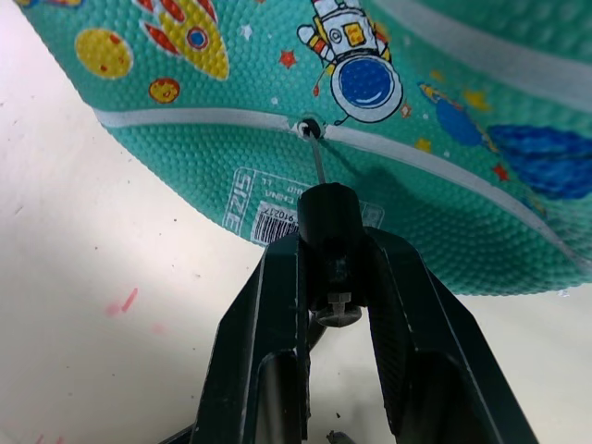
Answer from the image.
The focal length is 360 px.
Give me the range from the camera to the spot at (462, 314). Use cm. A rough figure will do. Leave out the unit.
7

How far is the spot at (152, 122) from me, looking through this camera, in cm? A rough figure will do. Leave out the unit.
11

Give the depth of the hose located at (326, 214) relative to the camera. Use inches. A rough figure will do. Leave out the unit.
4

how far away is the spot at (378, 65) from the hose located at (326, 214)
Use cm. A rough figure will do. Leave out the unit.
4

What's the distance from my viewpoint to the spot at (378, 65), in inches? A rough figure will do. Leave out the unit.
4

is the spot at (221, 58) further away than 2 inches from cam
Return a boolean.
true

